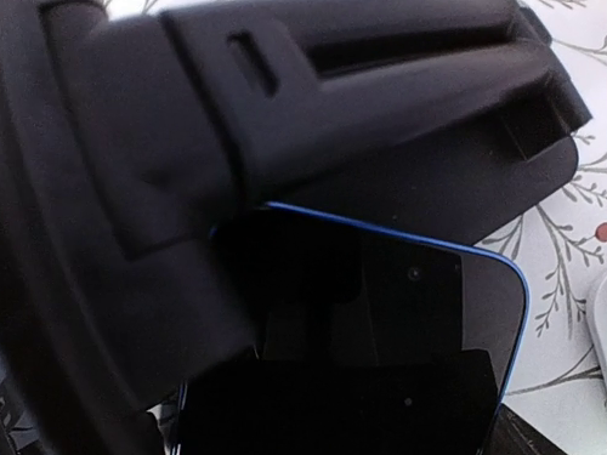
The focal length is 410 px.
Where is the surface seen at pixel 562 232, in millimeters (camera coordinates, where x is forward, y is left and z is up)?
(95, -69, -1)

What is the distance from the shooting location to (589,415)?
91 millimetres

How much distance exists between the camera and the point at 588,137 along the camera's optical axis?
9.6 cm

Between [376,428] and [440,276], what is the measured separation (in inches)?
1.50

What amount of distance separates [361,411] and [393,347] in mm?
17

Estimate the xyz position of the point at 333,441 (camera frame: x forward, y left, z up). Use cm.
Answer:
(8.6, -0.7, -4.9)

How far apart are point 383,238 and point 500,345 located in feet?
0.131

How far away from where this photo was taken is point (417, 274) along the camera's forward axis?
0.089 m

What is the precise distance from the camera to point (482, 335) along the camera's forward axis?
8.9 cm

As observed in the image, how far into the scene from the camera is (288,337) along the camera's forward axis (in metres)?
0.087

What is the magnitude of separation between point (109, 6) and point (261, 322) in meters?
0.105

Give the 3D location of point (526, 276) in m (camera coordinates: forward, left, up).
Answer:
(0.095, -0.057, -0.013)

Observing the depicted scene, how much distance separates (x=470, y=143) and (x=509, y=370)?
0.057 metres

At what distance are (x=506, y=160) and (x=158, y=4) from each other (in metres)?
0.108

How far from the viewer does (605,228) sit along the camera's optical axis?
9.4 cm

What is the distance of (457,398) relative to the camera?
0.087m

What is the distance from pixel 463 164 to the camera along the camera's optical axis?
0.095m

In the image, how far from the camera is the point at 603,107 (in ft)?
0.316
